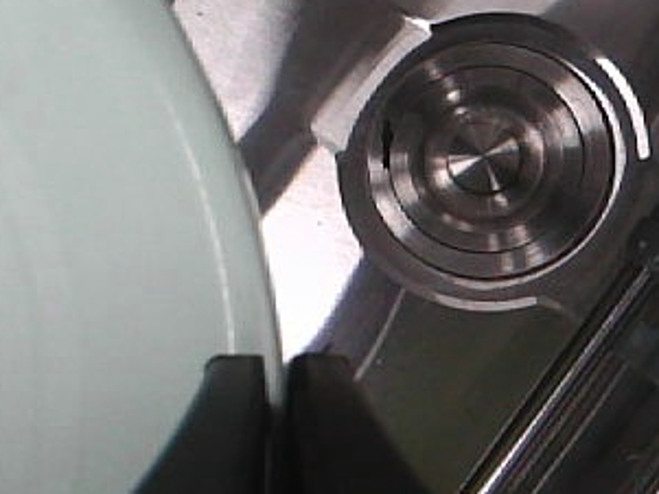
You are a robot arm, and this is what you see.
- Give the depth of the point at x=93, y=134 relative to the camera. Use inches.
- 5.4 inches
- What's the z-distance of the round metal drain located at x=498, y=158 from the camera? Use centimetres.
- 44.7 centimetres
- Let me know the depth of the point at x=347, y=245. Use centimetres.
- 46.0 centimetres
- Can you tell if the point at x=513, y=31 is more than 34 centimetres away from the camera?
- yes
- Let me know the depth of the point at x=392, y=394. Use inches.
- 17.5 inches
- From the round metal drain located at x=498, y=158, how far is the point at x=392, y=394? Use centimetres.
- 10.6 centimetres
